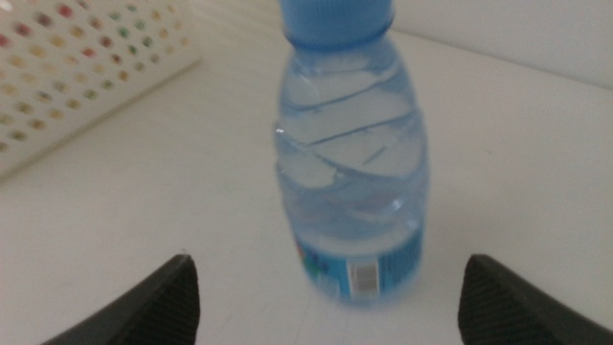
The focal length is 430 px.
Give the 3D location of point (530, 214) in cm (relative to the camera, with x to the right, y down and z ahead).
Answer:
(14.0, 2.4, 26.5)

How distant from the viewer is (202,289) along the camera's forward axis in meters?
0.257

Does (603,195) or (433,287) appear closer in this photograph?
(433,287)

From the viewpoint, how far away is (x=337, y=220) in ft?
0.571

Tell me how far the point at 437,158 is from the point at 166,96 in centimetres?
24.8

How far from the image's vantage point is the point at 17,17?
11.32 inches

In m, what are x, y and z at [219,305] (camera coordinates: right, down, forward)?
(-0.046, 0.075, 0.249)

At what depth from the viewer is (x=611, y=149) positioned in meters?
0.292

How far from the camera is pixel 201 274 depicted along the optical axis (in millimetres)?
264

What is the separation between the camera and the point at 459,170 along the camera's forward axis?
0.297 meters

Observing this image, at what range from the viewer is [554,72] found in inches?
13.42

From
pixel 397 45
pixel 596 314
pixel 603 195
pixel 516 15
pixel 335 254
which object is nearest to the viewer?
pixel 335 254

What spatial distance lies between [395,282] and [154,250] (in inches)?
6.16

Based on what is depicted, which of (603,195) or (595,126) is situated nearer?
(603,195)

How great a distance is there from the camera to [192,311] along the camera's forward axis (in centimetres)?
11.4

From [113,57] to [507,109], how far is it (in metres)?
0.314

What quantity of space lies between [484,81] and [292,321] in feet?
0.833

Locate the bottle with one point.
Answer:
(352, 182)
